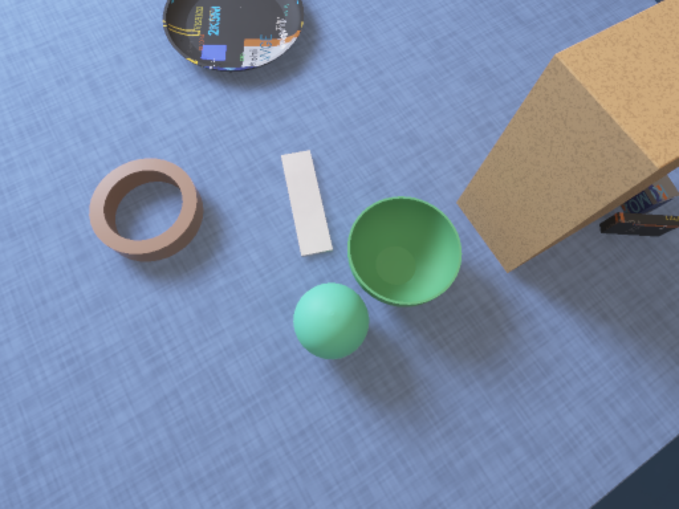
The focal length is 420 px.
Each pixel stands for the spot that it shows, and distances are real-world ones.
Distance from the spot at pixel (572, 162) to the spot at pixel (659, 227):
22 cm
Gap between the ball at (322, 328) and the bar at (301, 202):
5 cm
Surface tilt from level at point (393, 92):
0°
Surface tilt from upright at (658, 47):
90°
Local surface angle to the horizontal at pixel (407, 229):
47°
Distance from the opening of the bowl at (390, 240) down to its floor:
5 cm
